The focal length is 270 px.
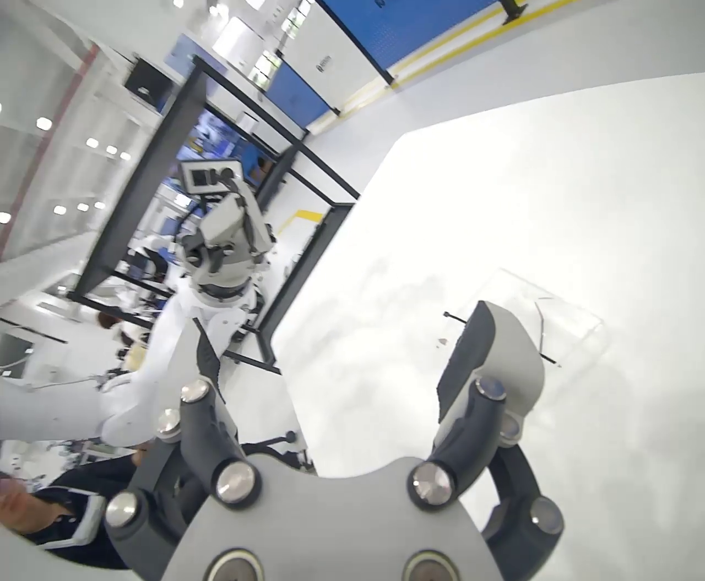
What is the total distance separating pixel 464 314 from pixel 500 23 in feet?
8.593

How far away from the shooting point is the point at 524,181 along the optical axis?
0.315m

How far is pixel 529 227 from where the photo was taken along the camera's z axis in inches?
11.17

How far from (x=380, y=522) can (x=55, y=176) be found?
5444 mm

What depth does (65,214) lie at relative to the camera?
3896 mm

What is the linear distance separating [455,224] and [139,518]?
15.70 inches

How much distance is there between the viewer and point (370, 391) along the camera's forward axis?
13.70 inches

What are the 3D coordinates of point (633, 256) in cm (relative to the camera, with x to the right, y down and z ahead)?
(23.8, -2.5, 20.1)

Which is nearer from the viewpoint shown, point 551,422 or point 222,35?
point 551,422

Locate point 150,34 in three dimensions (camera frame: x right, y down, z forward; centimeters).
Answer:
(-225.7, -297.2, 284.5)

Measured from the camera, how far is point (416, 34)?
2239 mm

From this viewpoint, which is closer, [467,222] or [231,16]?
[467,222]

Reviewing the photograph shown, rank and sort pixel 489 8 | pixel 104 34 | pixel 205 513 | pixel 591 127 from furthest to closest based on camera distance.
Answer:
pixel 104 34 > pixel 489 8 > pixel 591 127 > pixel 205 513

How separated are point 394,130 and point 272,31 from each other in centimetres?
294.7

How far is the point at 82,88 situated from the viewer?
112.77 inches

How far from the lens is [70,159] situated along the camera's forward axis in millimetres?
3437

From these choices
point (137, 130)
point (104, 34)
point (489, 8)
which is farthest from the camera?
point (137, 130)

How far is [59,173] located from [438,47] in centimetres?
496.1

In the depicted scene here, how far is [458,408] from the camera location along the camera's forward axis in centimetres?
7.3

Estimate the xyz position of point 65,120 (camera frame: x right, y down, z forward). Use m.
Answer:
(-3.363, -2.029, 2.945)

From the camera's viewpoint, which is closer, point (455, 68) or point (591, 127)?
point (591, 127)

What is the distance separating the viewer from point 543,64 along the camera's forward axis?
4.175 ft

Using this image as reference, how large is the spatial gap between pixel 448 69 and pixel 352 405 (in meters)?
2.676
